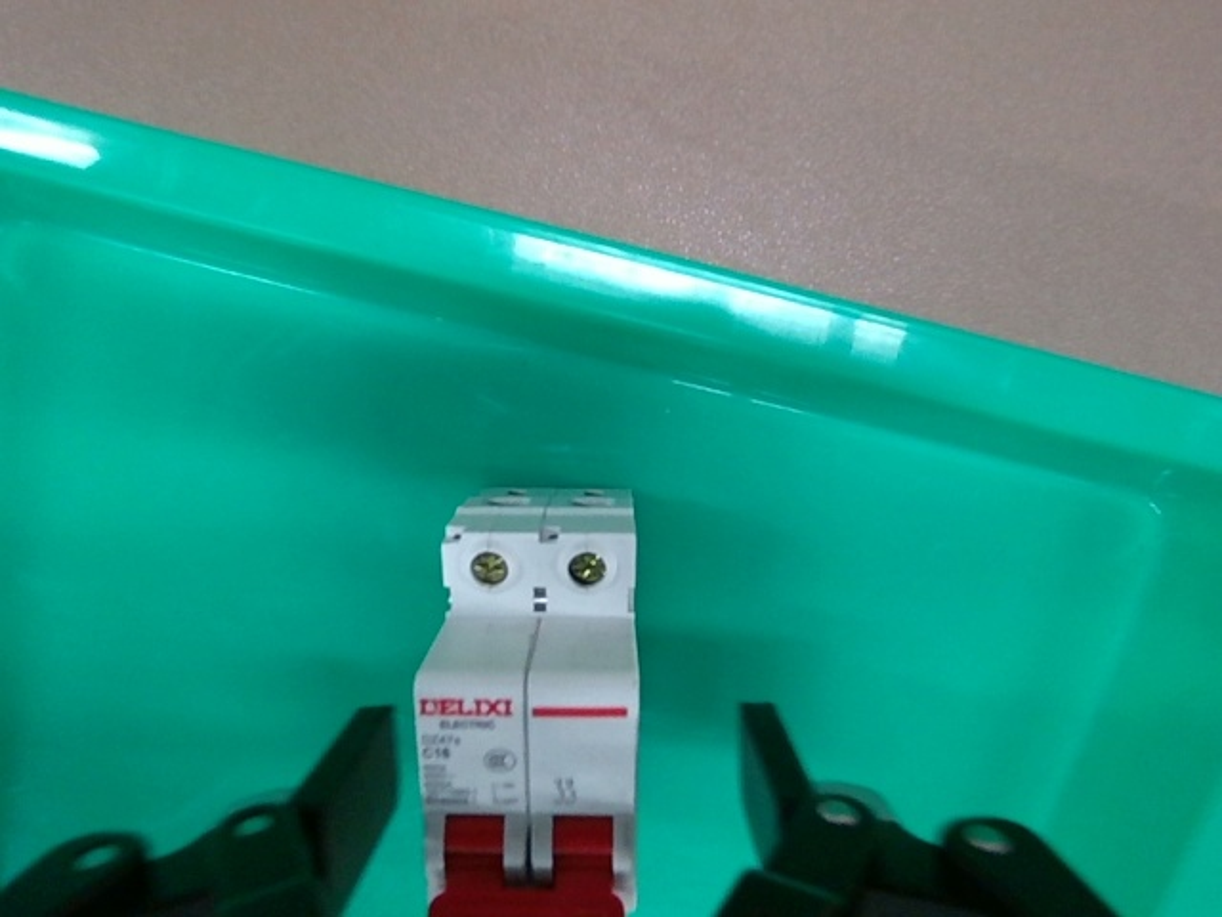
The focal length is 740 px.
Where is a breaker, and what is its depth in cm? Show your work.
Position in the image: (529, 734)
Opposite edges: (415, 703), (638, 703)
Size in the image = 638 − 415 = 223 px
Physical size ≈ 3.5 cm
Depth = focal length × physical size ÷ size in the image = 740 × 3.5 ÷ 223 = 11.6 cm
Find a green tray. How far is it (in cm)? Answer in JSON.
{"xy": [917, 575], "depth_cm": 18.0}
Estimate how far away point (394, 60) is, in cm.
15.6
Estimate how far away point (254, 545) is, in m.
0.179
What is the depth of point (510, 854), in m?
0.118
